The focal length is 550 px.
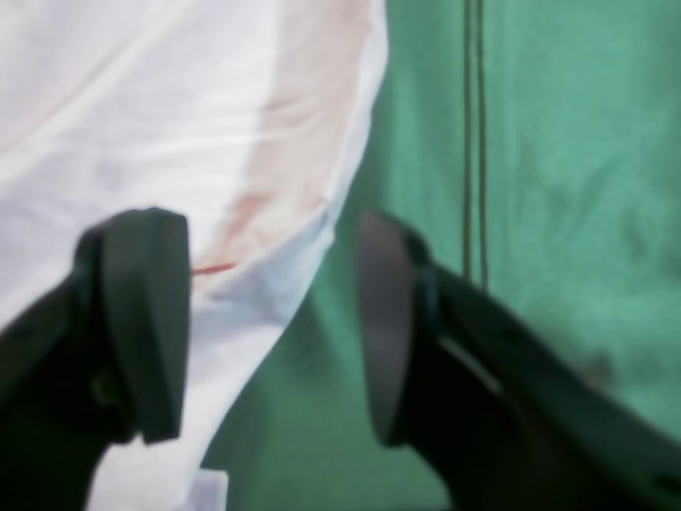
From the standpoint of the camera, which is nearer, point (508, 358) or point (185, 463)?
point (508, 358)

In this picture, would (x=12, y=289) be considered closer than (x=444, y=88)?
Yes

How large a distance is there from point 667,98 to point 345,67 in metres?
0.145

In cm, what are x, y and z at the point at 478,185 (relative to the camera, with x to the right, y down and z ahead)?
(5.6, -2.8, 23.9)

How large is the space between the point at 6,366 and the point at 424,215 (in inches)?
7.23

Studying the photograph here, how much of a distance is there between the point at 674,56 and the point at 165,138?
0.755 ft

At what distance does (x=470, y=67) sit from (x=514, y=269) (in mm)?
90

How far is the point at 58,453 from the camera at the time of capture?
7.3 centimetres

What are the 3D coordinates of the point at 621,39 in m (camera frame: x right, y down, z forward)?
(0.124, -0.096, 0.270)

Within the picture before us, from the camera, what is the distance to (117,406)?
0.285 feet

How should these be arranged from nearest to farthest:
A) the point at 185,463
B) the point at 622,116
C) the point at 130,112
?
1. the point at 185,463
2. the point at 130,112
3. the point at 622,116

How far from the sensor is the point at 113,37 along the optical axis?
21.9 centimetres

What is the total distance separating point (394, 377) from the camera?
9.4cm

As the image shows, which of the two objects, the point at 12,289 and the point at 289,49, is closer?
the point at 12,289

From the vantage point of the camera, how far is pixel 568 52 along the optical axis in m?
0.263

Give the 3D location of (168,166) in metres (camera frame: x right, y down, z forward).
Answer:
(-0.068, -0.035, 0.212)

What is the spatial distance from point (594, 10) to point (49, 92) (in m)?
0.240

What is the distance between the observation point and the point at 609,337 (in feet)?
0.772

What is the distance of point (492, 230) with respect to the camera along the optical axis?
0.774 feet

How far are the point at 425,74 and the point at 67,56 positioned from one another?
14.8 centimetres

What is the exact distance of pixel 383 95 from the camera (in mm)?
240

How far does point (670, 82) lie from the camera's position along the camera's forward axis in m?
0.270

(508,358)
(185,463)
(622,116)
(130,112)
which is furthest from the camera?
(622,116)
